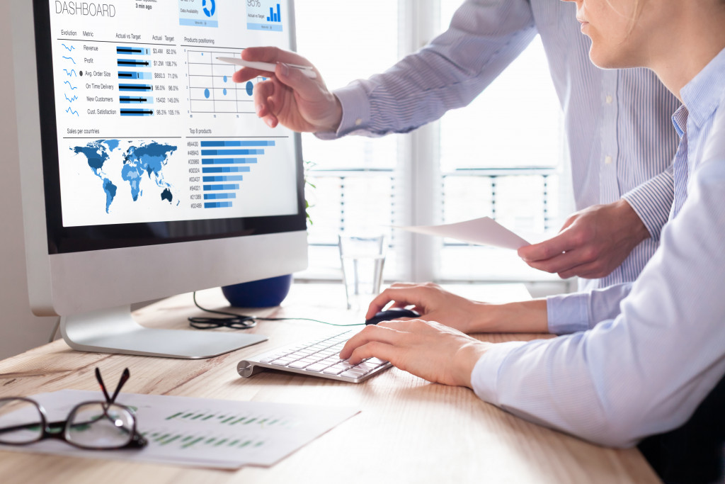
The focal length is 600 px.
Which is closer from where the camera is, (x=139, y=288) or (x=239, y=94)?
(x=139, y=288)

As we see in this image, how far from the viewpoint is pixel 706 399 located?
64cm

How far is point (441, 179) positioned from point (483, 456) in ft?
8.54

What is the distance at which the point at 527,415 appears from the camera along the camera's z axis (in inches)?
24.0

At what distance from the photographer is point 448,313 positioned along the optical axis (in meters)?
1.05

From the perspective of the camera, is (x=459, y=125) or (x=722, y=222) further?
(x=459, y=125)

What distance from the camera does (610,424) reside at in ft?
1.78

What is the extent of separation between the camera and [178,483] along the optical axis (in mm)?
470

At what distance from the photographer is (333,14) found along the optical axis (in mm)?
3018

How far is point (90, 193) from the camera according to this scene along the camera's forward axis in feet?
2.97

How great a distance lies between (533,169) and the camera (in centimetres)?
304

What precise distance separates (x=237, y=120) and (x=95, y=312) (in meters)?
0.43

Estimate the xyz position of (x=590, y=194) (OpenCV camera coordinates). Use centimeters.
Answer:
(56, -12, 147)

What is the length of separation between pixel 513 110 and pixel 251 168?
6.89ft

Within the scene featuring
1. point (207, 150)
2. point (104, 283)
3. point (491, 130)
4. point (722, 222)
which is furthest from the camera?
point (491, 130)

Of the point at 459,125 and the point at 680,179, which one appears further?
the point at 459,125

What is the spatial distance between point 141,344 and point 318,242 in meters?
2.15

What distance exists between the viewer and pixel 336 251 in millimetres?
3027

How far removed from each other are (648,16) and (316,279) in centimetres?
235

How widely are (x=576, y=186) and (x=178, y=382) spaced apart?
1101 mm

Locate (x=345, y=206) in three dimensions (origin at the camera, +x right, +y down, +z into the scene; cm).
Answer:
(-9, -19, 313)

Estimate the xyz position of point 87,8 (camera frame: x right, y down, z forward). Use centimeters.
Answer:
(-42, -35, 90)

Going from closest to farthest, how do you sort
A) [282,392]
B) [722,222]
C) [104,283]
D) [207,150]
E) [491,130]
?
[722,222] < [282,392] < [104,283] < [207,150] < [491,130]
